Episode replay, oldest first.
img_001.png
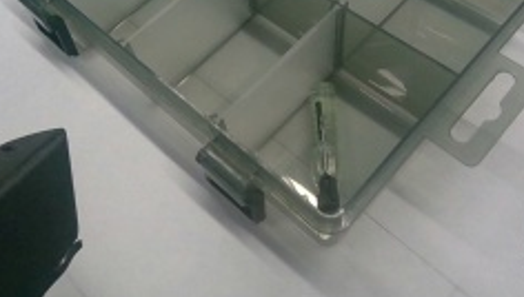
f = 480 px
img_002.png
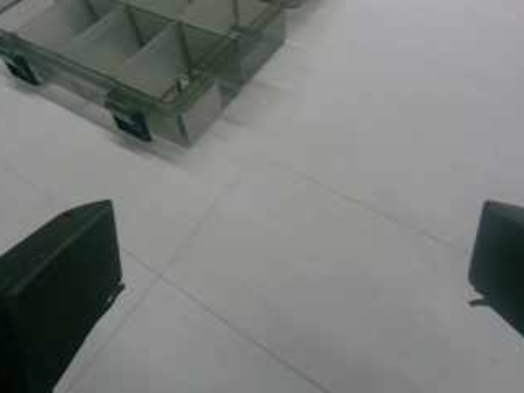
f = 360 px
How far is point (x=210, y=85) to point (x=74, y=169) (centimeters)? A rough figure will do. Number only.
10
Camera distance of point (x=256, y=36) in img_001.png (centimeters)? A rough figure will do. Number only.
22
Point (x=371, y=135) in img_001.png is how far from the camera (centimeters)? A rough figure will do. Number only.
19
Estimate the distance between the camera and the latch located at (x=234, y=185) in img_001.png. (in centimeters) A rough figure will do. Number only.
16
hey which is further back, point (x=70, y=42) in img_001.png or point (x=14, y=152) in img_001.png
point (x=70, y=42) in img_001.png
